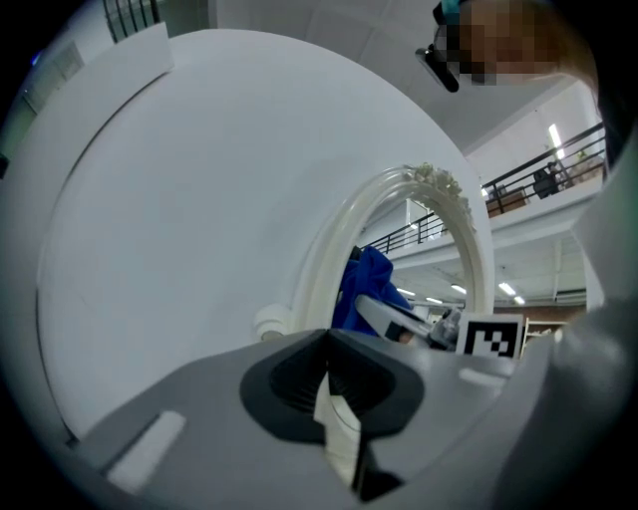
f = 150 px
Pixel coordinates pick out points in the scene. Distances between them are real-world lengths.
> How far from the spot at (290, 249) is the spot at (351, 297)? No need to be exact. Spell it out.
Eleven centimetres.
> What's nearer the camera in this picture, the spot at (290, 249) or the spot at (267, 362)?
The spot at (267, 362).
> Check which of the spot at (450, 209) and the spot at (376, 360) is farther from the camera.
The spot at (450, 209).
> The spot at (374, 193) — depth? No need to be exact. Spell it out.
Twenty-four centimetres.
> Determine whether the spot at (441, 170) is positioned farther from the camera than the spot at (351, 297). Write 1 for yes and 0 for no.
1
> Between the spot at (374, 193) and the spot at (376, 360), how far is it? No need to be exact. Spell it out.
Twenty-four centimetres.
